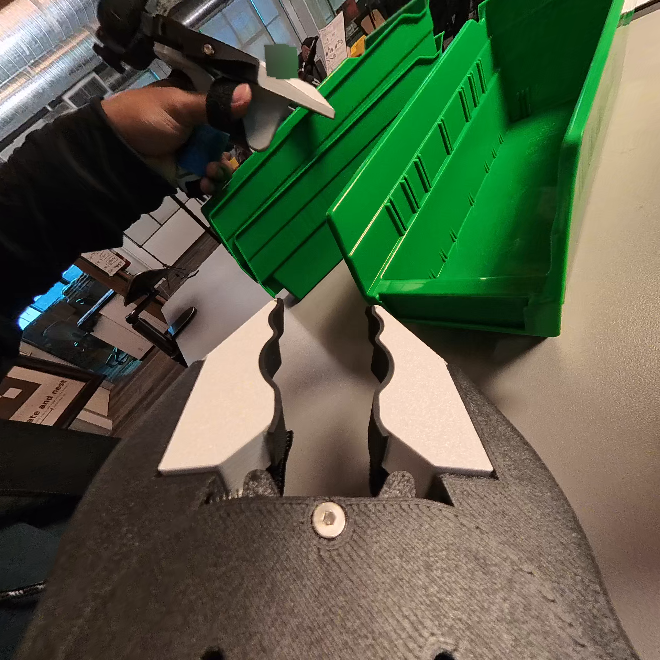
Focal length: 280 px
Quick check: how far is the point at (643, 307) from the framed sign at pixel (43, 400)? (in centimeters)
Answer:
82.4
Work out how far the pale table at pixel (589, 428) is from the flat bin at pixel (500, 221). (in centimeters)
Answer:
16.3
how far behind the flat bin at pixel (500, 221), depth-wise, is the framed sign at pixel (43, 400)? (in centimeters)
Answer:
31.9
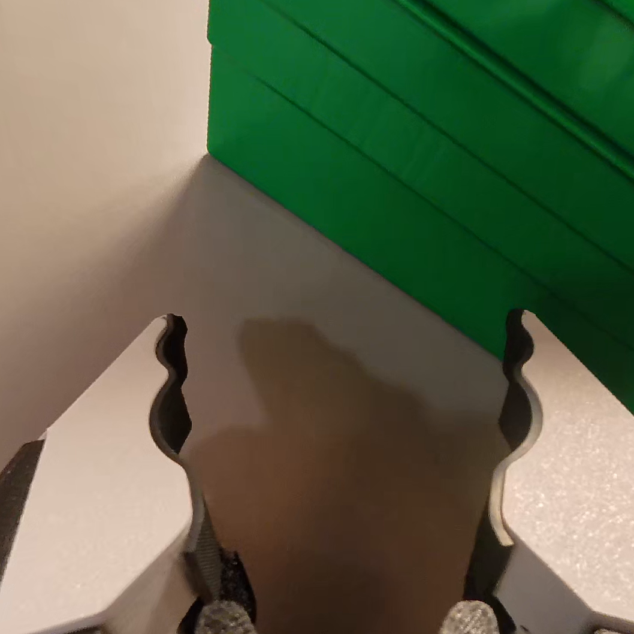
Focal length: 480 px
Quick check: how far is the point at (91, 38) from the point at (359, 97)? (in centimeters)
Answer:
15.3
Work out how far the point at (96, 254) is from the point at (434, 163). (in centimeters)
Answer:
12.4
how far behind the point at (359, 97), depth-wise, is the point at (271, 239)? (in centimeters)
Answer:
4.7
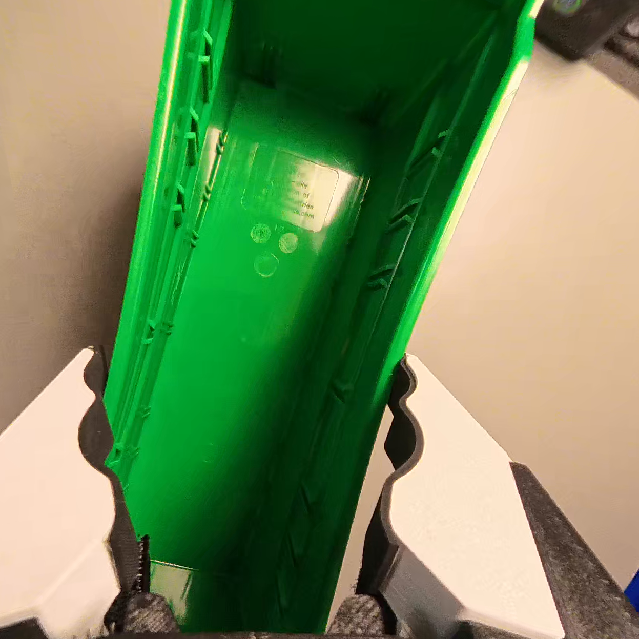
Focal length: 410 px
Quick check: how far is the beige table at pixel (561, 292) from the point at (66, 17)? (in centimeters)
Answer:
34.8
Work out how far the point at (389, 250) is from the single green bin at pixel (258, 318). (in centimeters)
Answer:
7.4
how far behind the point at (491, 601), depth-wise, is the single green bin at pixel (258, 318)? (in centimeters)
Answer:
15.2
